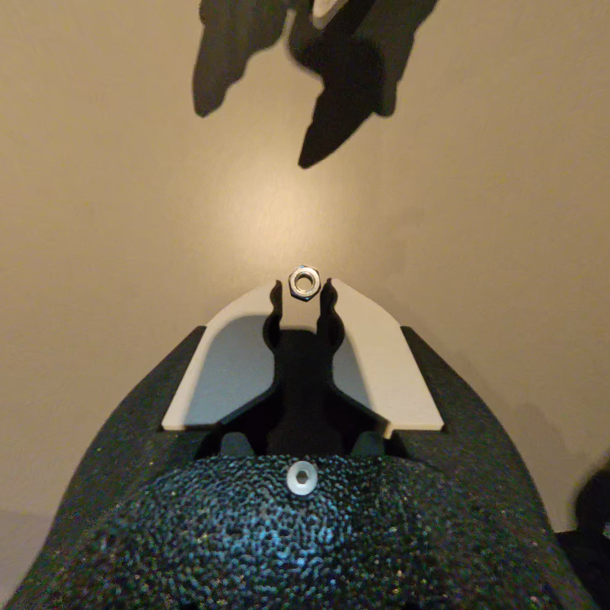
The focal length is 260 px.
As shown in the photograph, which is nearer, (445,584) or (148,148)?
(445,584)

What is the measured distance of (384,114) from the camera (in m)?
0.145

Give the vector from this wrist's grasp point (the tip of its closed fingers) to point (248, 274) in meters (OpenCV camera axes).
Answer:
(-0.031, -0.008, 0.000)

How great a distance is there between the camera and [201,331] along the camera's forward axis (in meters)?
0.092

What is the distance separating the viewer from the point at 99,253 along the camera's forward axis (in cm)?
13.5

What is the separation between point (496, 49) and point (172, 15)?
0.179 metres

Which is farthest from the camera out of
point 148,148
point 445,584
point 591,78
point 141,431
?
point 591,78

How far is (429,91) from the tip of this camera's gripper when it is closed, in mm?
133

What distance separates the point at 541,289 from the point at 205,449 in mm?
204

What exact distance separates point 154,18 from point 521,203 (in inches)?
8.89

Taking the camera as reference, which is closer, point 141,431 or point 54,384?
point 141,431

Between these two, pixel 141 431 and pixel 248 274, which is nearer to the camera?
pixel 141 431

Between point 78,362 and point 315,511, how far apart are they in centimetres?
15.5

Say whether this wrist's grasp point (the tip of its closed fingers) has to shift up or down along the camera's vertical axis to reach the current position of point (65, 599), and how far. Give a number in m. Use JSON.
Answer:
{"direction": "down", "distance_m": 0.052}

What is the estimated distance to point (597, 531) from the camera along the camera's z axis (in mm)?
173

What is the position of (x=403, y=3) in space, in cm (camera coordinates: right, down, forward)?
(5.4, -16.6, 14.1)

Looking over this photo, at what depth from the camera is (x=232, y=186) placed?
14.0 centimetres

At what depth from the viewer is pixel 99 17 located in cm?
12.8

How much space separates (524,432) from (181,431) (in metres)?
0.208

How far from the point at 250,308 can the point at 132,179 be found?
0.101 meters

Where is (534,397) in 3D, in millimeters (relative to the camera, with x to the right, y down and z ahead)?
(149, 60, 166)

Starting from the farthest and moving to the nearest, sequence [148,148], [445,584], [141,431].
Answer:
[148,148] → [141,431] → [445,584]

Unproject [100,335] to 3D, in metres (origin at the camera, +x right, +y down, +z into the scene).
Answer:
(-0.110, 0.016, 0.138)

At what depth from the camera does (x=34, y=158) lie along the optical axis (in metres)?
0.129

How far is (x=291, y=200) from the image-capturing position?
143 millimetres

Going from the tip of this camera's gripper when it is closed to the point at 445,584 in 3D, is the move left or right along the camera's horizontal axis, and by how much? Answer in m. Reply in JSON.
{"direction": "right", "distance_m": 0.021}

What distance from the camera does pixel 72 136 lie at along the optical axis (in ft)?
0.427
